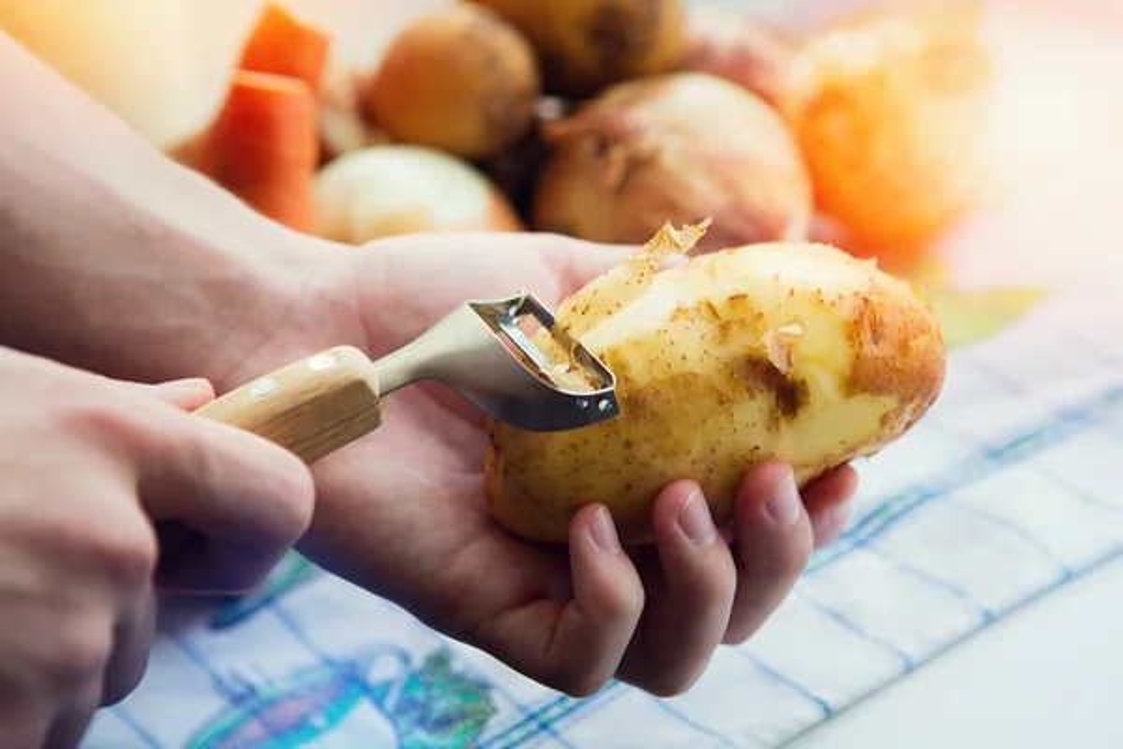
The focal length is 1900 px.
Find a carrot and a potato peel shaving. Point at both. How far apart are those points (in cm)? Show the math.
Carrot: pixel (266, 146), depth ≈ 60.3 cm
Potato peel shaving: pixel (626, 279), depth ≈ 43.1 cm
Difference across the image ≈ 12.0 cm
Depth difference = 60.3 − 43.1 = 17.2 cm
Straight-line distance = √(difference across the image² + depth difference²) = √(12.0² + 17.2²) = 21.0 cm
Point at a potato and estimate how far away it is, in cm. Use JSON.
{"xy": [721, 381], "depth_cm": 41.5}
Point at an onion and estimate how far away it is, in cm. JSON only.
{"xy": [674, 167], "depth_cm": 62.4}
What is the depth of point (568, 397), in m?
0.393
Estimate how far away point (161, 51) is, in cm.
64.7
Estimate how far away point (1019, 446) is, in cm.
56.1
